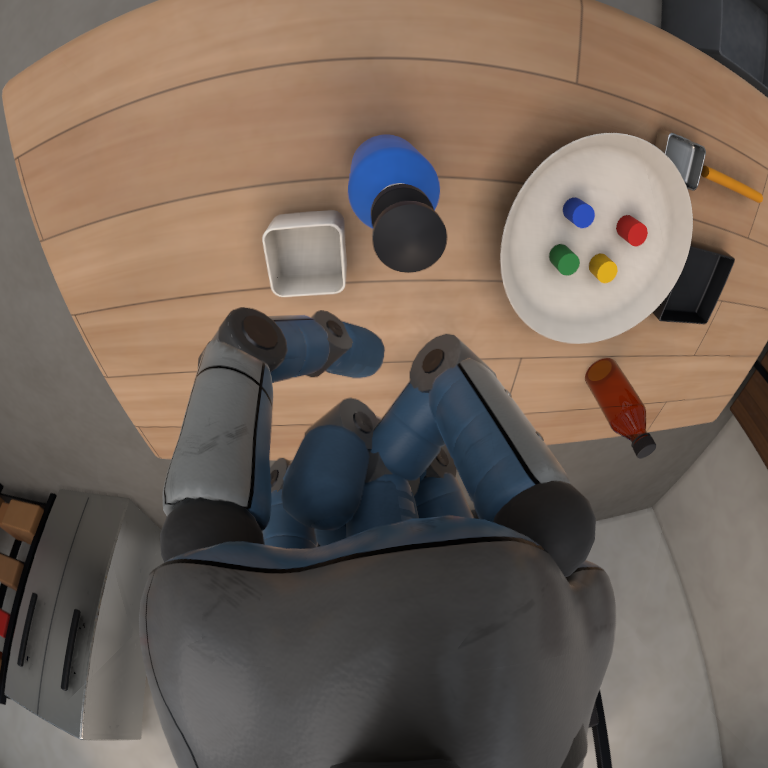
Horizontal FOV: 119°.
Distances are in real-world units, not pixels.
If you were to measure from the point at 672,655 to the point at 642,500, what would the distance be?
5.058 ft

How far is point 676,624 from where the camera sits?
6.800 ft

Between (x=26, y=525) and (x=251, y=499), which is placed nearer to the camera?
(x=251, y=499)

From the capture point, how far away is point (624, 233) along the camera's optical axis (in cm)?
33.6

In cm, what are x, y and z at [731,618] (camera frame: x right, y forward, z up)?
(283.7, 161.6, -191.4)

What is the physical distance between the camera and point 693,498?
2.399m

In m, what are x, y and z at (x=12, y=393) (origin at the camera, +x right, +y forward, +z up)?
(-2.273, 1.456, -0.058)

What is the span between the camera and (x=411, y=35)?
0.734 feet

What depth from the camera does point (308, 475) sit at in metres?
0.065

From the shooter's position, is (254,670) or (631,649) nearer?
(254,670)

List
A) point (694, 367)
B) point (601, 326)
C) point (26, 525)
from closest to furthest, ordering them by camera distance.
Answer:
point (601, 326) → point (694, 367) → point (26, 525)

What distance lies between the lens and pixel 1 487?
2249 millimetres

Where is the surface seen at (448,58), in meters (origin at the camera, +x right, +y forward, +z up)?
(0.058, 0.240, 0.293)

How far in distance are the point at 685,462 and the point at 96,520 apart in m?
4.766

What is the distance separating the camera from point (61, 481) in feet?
6.985

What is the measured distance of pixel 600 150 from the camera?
28.0cm

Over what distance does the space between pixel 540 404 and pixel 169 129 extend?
62.4 centimetres

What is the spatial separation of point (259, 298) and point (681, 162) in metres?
0.542

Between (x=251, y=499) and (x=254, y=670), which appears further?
(x=251, y=499)

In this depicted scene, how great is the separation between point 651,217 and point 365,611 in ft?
1.614

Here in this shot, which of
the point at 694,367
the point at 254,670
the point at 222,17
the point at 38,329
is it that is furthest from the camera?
the point at 38,329

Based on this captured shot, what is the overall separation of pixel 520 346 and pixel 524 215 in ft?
0.631

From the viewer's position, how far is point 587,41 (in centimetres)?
21.1
